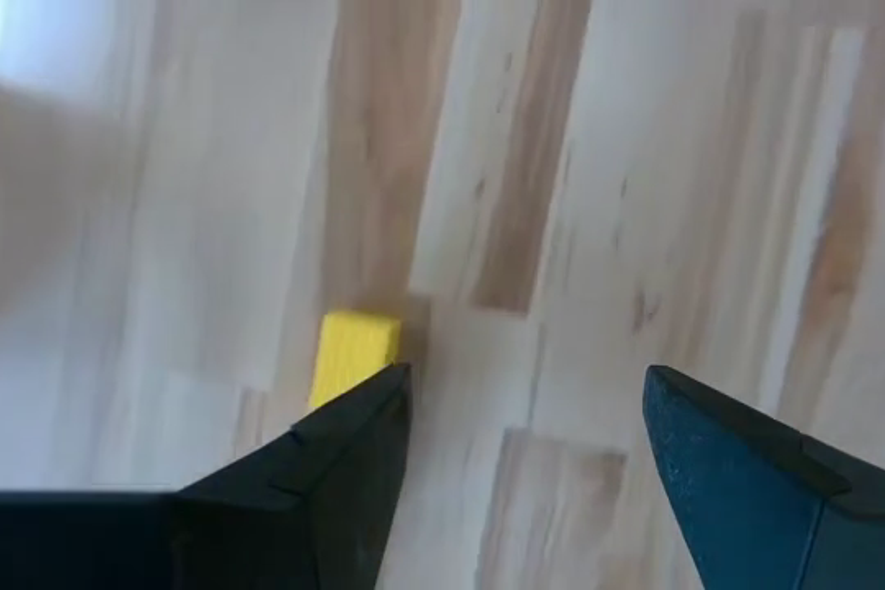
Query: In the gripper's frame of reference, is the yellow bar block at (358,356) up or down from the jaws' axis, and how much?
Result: 2.3 centimeters down
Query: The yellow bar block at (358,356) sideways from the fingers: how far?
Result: 5.4 centimeters left
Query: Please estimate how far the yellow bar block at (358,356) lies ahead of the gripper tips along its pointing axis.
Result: approx. 6.3 centimeters
